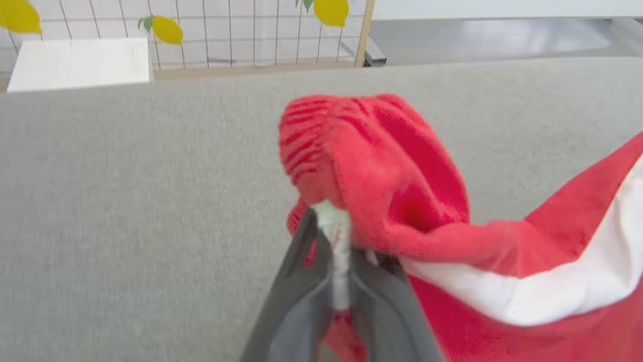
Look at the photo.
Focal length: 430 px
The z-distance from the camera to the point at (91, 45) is 784 millimeters.
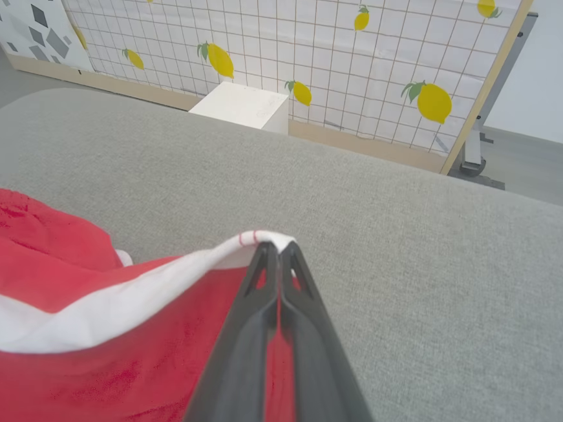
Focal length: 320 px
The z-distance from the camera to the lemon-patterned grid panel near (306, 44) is 787 millimeters.
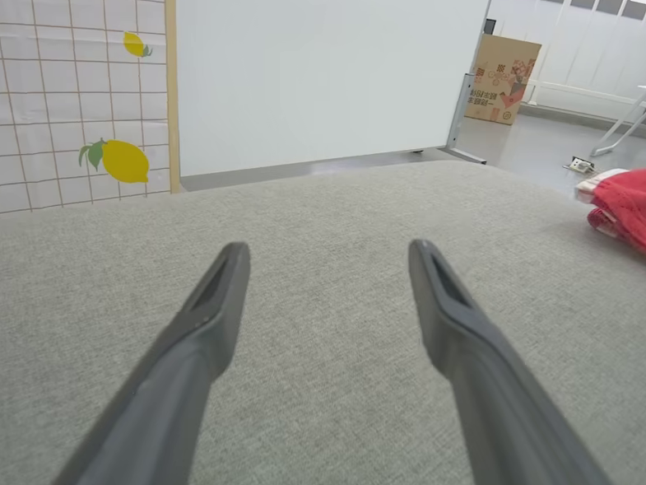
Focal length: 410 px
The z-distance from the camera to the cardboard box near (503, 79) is 2532 millimeters.
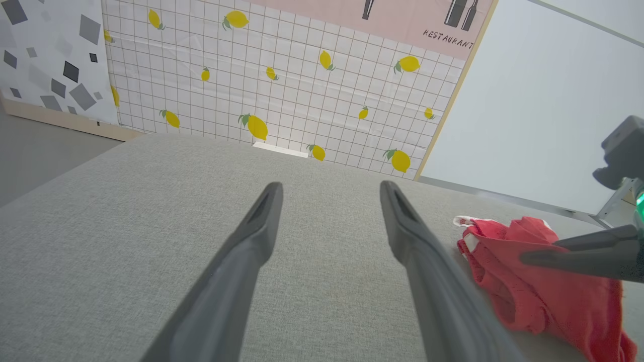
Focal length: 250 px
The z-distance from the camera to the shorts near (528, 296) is 215 millimeters.
